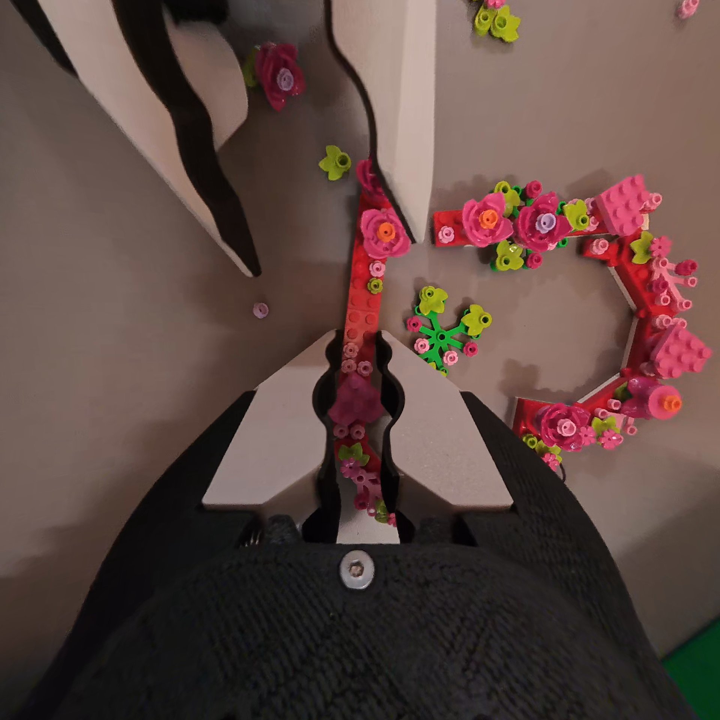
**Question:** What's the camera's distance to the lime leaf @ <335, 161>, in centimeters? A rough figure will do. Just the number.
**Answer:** 15

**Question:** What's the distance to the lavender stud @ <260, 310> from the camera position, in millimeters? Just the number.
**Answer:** 149

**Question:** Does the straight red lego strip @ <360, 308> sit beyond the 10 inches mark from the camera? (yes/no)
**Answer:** no

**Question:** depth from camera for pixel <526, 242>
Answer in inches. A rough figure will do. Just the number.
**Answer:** 5

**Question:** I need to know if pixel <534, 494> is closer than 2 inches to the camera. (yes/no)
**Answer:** no

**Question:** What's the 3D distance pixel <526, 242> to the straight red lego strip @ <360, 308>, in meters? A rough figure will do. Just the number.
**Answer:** 0.08

